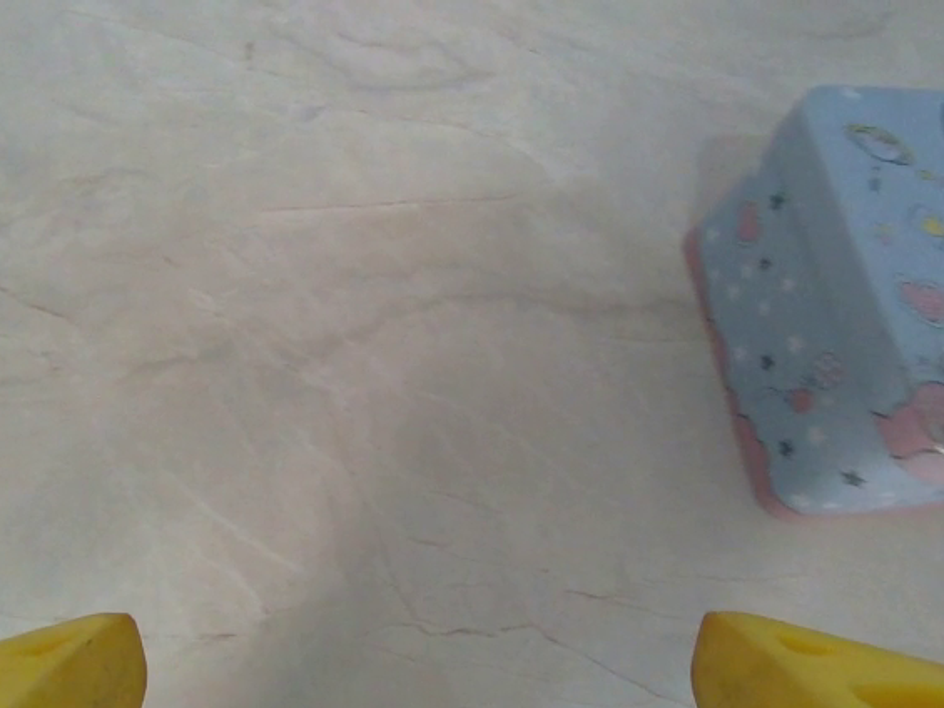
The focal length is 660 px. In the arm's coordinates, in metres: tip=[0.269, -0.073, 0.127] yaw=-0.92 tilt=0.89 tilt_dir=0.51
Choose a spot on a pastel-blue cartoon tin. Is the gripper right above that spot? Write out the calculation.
Pastel-blue cartoon tin: pixel (839, 316)
Where the gripper would land: (349, 676)
Error right in the image ≈ 0.137 m
Error up in the image ≈ 0.097 m
Image right, in the arm's axes = (cos(yaw), sin(yaw)) = (cos(-0.92), sin(-0.92)) = (0.606, -0.796)
Image up, in the arm's axes = (-sin(yaw), cos(yaw)) = (0.796, 0.606)
Move = error right × image right + error up × image up = 0.137 × (0.606, -0.796) + 0.097 × (0.796, 0.606) = (0.160, -0.050) m
Goal = tip + move = (0.269, -0.073) + (0.160, -0.050) = (0.429, -0.123) m
Distance to move = √(0.160² + (-0.050)²) = 0.168 m
Lined up (within 0.02 m)? 0.168 ≥ 0.02, so no
